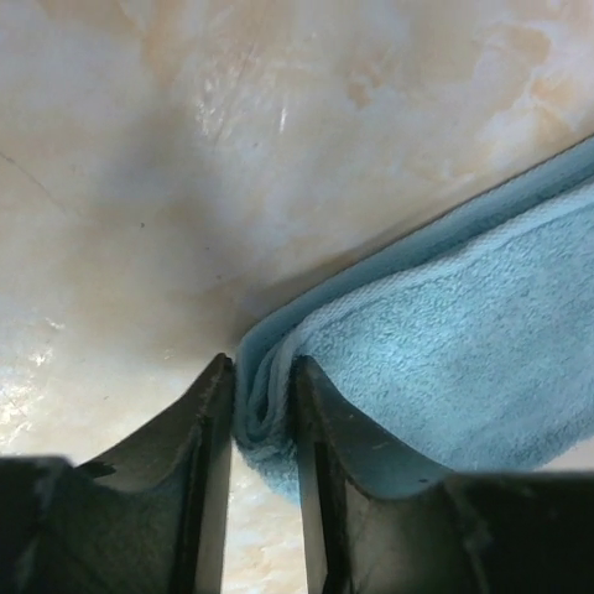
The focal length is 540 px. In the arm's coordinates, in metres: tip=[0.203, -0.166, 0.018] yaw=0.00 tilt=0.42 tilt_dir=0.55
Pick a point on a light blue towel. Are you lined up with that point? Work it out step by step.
Light blue towel: at (576, 293)
Where the gripper would land: (261, 364)
Offset right in the image: about 0.112 m
Offset up in the image: about -0.002 m
Image right, in the arm's axes = (cos(yaw), sin(yaw)) = (cos(0.00), sin(0.00)) = (1.000, 0.000)
Image up, in the arm's axes = (-sin(yaw), cos(yaw)) = (0.000, 1.000)
Move = offset right * image right + offset up * image up = 0.112 * (1.000, 0.000) + (-0.002) * (0.000, 1.000) = (0.112, -0.002) m
Target = tip + move = (0.203, -0.166) + (0.112, -0.002) = (0.315, -0.168) m
Length of the move = sqrt(0.112^2 + (-0.002)^2) = 0.112 m
Lined up (within 0.02 m)? 0.112 >= 0.02, so no
